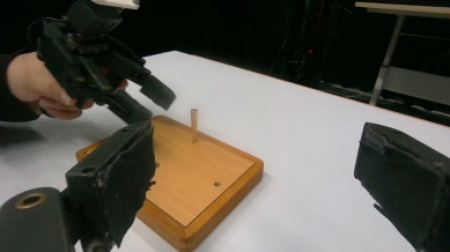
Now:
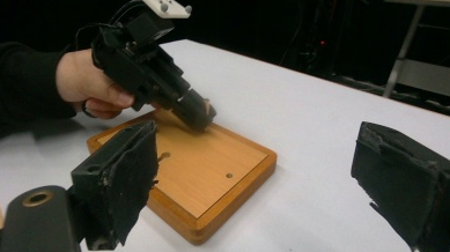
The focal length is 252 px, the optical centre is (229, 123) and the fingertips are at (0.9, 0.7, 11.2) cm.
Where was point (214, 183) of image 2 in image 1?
[202, 191]
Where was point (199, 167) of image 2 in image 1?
[187, 176]
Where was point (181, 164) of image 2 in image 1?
[168, 174]
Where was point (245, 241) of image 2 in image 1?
[234, 247]
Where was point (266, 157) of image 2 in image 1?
[253, 165]
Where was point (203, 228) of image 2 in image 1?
[191, 236]
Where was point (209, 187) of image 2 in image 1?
[198, 196]
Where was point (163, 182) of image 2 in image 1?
[151, 191]
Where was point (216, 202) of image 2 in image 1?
[204, 210]
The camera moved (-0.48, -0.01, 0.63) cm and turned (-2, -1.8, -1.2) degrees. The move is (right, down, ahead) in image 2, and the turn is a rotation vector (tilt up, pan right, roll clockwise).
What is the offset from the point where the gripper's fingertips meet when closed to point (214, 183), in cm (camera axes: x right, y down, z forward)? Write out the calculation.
In image 1: (202, 191)
Lens distortion: small
With the camera's turn undone = (202, 191) rotated by (2, 1.8, 1.2) degrees = (209, 181)
Disparity in x = 209 - 214 = -5 px, too small to triangulate
Depth by eye: about 22.0 cm
Right of the camera = (x - centre x) * depth / focal length = (214 - 229) * 22.0 / 252 = -1.3 cm
Down from the camera = (y - centre y) * depth / focal length = (183 - 123) * 22.0 / 252 = 5.2 cm
From the fingertips = (right, down, depth) - fingertips = (-1.3, 5.2, 22.0) - (0.9, 0.7, 11.2) = (-2.2, 4.5, 10.8) cm
Between the fingers? no
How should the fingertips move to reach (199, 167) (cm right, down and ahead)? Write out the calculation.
In image 1: (187, 176)
Lens distortion: small
With the camera's turn undone = (187, 176) rotated by (2, 1.8, 1.2) degrees = (194, 166)
Disparity in x = 194 - 199 = -5 px, too small to triangulate
Depth by eye: about 23.8 cm
Right of the camera = (x - centre x) * depth / focal length = (199 - 229) * 23.8 / 252 = -2.8 cm
Down from the camera = (y - centre y) * depth / focal length = (167 - 123) * 23.8 / 252 = 4.2 cm
From the fingertips = (right, down, depth) - fingertips = (-2.8, 4.2, 23.8) - (0.9, 0.7, 11.2) = (-3.7, 3.5, 12.6) cm
Between the fingers? no
